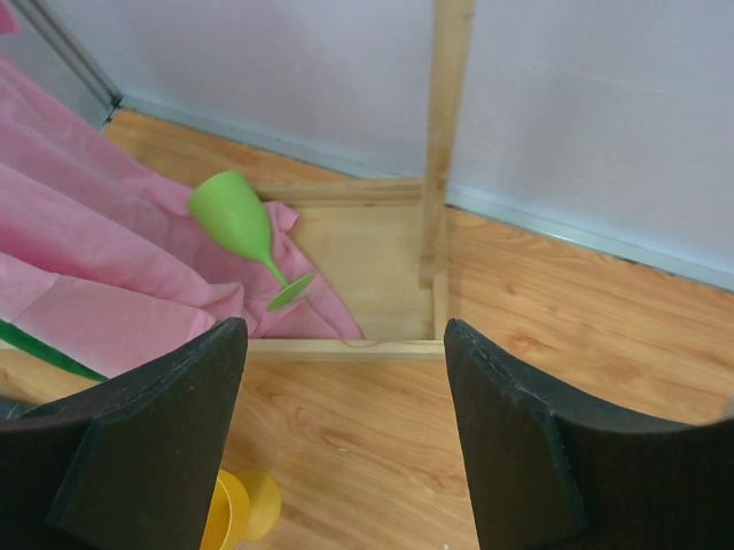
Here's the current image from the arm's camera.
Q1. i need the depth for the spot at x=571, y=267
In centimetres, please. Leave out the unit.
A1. 58.4

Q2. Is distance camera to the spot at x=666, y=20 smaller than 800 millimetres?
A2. Yep.

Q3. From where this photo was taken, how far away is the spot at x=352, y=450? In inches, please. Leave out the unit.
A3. 20.7

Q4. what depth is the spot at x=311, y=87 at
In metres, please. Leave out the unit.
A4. 0.578

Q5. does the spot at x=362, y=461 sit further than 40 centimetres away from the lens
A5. Yep.

